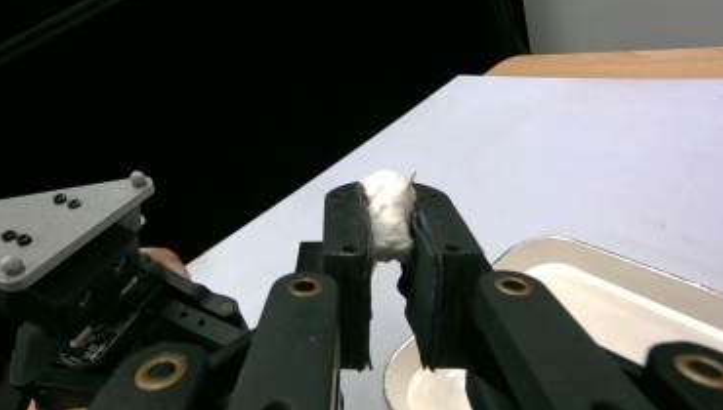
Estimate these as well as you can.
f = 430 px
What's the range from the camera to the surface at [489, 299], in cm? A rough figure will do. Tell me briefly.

The distance between the lens and the surface at [489, 299] is 7 cm.

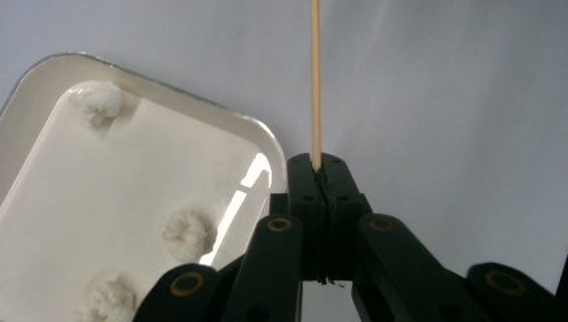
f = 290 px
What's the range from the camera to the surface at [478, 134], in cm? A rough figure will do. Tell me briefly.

The distance between the lens and the surface at [478, 134] is 14 cm.

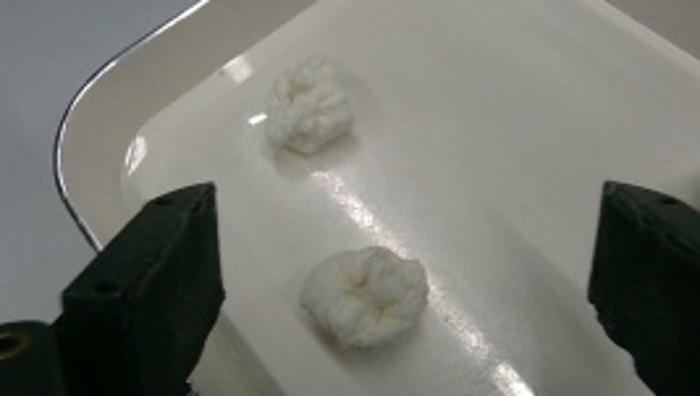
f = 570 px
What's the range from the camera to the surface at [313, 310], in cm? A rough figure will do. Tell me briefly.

The distance between the lens and the surface at [313, 310] is 12 cm.

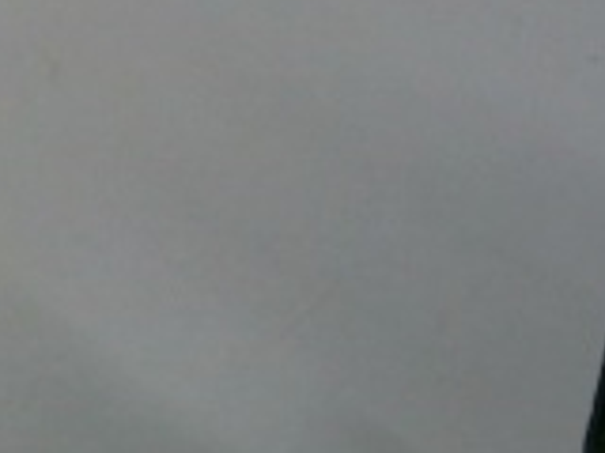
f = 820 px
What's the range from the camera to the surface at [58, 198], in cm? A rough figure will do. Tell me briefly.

The distance between the lens and the surface at [58, 198] is 15 cm.

